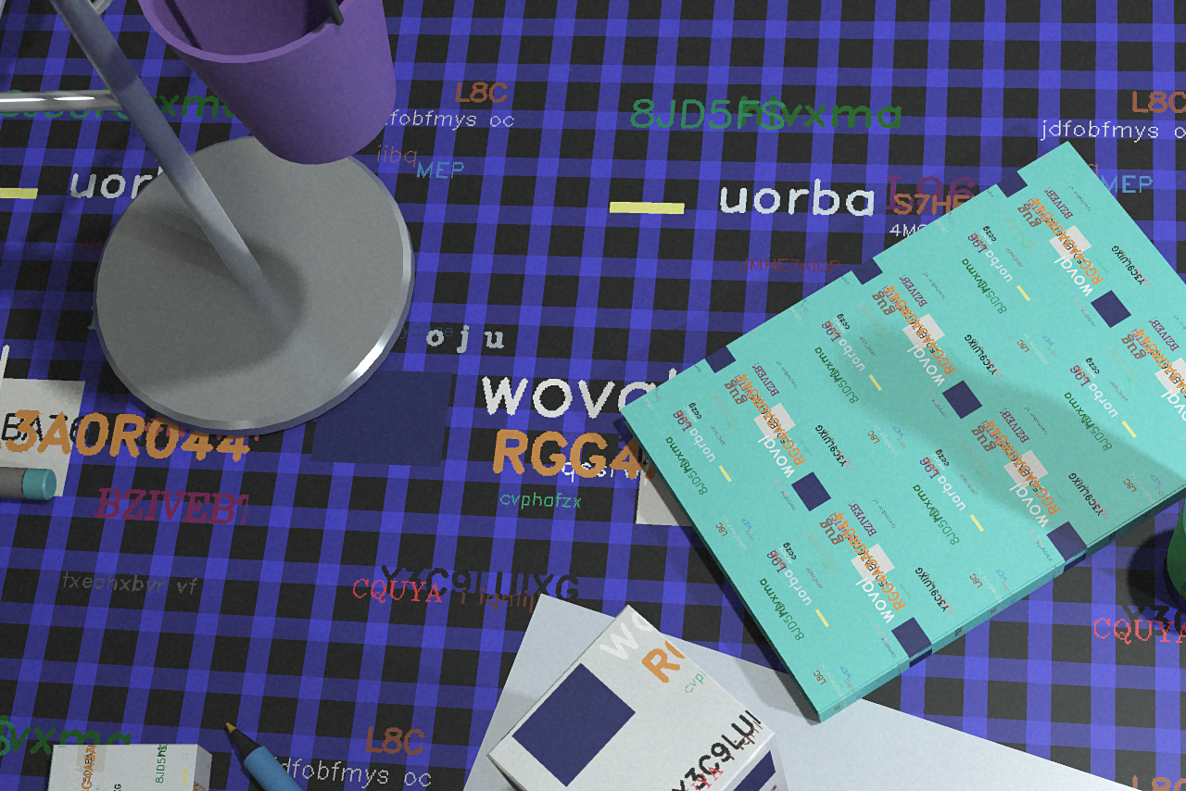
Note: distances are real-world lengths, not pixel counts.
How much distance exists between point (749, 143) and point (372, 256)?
0.610 ft

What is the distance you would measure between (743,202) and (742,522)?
0.17 meters

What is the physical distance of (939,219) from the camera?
94.9 cm

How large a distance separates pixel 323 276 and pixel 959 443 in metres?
0.30

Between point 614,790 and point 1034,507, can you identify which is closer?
point 614,790

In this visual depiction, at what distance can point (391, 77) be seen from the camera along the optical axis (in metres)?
0.76

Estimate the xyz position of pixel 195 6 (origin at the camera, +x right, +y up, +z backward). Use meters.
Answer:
(-0.140, 0.137, -0.740)

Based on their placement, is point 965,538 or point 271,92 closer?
point 271,92

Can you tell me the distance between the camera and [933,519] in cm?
89.5

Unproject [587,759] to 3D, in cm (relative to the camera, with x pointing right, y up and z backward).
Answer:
(-0.2, -11.9, -68.9)

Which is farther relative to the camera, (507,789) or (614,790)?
(507,789)

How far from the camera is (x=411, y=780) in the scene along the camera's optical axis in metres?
0.90

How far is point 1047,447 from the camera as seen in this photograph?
2.955 feet

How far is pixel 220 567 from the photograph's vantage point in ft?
3.11

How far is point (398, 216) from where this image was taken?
992mm

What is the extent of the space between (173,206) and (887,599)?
39.1cm

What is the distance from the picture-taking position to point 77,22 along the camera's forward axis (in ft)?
2.56

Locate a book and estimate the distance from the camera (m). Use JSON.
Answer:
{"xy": [934, 429], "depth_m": 0.911}
